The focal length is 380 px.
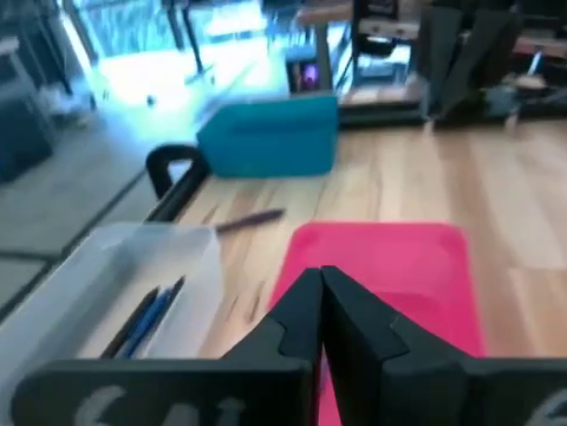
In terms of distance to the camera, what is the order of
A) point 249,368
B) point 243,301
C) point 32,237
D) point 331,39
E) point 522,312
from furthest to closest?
point 32,237 > point 331,39 > point 243,301 > point 522,312 > point 249,368

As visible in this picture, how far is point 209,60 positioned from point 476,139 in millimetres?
4164

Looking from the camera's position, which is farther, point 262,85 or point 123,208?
point 262,85

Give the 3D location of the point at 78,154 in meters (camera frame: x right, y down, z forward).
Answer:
(-1.654, -0.472, 3.067)

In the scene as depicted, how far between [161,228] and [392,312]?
12.03 inches

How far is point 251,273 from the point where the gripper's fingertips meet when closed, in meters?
0.271

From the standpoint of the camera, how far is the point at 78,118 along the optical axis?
3621 millimetres

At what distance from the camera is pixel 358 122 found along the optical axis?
59.6 centimetres

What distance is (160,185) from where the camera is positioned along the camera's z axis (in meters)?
0.580

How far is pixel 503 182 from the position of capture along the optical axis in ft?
1.402

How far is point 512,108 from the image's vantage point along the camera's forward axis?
1.718 feet

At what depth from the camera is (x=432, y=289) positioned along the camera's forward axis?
0.311 meters

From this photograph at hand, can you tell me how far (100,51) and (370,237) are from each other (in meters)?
4.835

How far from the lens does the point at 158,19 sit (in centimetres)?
400.6

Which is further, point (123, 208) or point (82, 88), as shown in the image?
point (82, 88)

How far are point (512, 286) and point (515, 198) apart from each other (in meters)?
0.134

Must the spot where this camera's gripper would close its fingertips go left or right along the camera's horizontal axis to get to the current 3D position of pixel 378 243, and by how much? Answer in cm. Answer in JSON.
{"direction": "right", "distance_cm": 6.5}

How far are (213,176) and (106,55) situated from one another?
14.756 feet

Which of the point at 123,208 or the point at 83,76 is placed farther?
the point at 83,76

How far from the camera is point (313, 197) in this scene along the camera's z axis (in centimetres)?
47.0

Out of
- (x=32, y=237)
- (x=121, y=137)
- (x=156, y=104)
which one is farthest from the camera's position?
(x=156, y=104)

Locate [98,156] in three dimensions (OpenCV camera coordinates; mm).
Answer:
(-1433, -435, 2950)

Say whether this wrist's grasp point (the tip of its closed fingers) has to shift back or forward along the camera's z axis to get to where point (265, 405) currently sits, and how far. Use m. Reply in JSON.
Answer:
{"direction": "back", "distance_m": 0.073}

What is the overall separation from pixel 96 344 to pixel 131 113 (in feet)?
12.443

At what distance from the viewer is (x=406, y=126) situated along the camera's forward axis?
22.92 inches

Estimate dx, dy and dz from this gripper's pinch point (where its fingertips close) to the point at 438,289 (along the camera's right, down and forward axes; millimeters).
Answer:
(115, 41, 198)

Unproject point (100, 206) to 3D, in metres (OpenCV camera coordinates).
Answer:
(-1.106, -0.039, 2.305)
